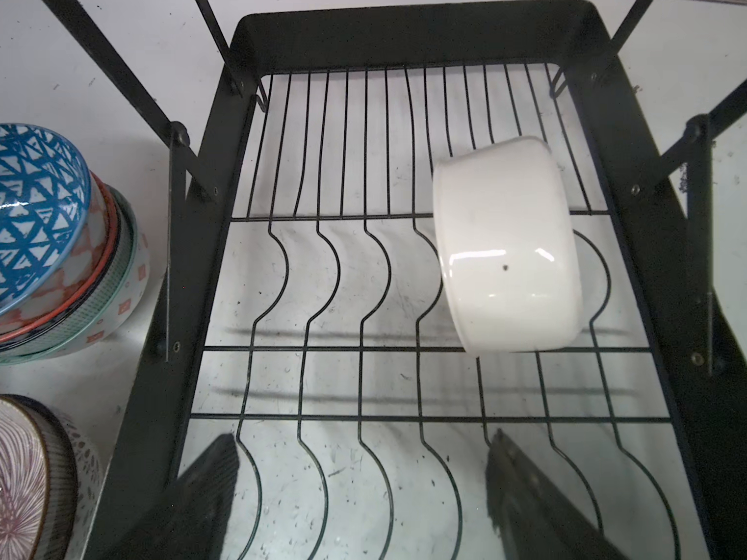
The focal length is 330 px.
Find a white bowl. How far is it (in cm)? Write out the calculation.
Position in the image: (509, 264)
Edge pixels: (489, 146), (524, 350)
Size in the image = √((524 - 489)² + (350 - 146)²) = 207 px
Actual size ≈ 9.2 cm
Depth = focal length × actual size / size in the image = 330 × 9.2 / 207 = 14.7 cm
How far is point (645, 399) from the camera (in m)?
0.203
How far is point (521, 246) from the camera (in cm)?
13.7
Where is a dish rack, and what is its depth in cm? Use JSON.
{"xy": [326, 367], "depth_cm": 21.9}
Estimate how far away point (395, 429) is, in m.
0.205
